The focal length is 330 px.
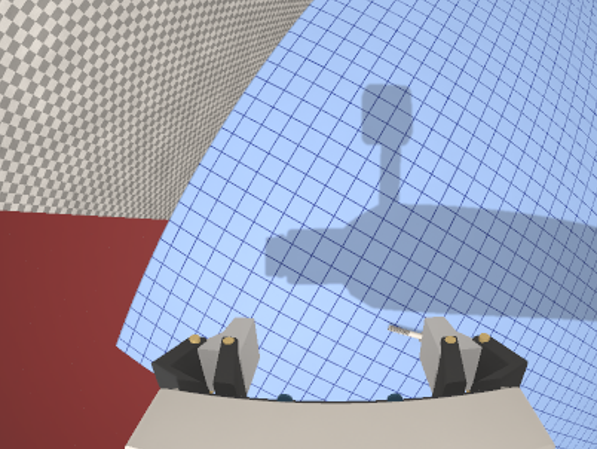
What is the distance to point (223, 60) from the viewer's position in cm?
73.5

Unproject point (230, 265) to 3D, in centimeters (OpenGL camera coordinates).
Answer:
(-5.5, -3.3, -26.7)

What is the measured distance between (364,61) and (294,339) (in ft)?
0.800

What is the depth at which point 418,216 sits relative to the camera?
259 mm

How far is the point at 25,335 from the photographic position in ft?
3.874

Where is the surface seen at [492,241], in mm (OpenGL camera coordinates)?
(168, -15, -255)

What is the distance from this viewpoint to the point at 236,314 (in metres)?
0.266

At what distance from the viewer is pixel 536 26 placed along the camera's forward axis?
252 millimetres

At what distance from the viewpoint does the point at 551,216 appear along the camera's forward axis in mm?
251

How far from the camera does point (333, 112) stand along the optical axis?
0.864 ft

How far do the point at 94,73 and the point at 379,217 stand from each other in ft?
1.499

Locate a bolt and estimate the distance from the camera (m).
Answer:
(406,332), 0.252 m

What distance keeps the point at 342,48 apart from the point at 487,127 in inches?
5.86

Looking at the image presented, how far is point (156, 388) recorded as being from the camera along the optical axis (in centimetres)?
113.8
